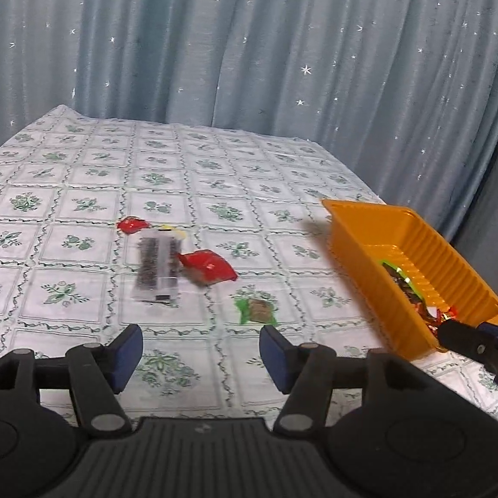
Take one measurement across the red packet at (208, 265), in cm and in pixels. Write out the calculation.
Real size ≈ 3.5 cm
Edges: (196, 278), (219, 255)
Size in pixels = √((219 − 196)² + (278 − 255)²) = 33 px
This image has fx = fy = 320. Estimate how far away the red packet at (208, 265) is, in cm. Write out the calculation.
Distance from the camera = focal length × real size ÷ size in pixels = 320 × 3.5 ÷ 33 = 33.9 cm
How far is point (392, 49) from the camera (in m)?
0.755
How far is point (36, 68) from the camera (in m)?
0.674
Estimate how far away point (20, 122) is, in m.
0.759
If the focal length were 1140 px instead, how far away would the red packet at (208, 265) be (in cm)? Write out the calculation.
Distance from the camera = focal length × real size ÷ size in pixels = 1140 × 3.5 ÷ 33 = 120.9 cm
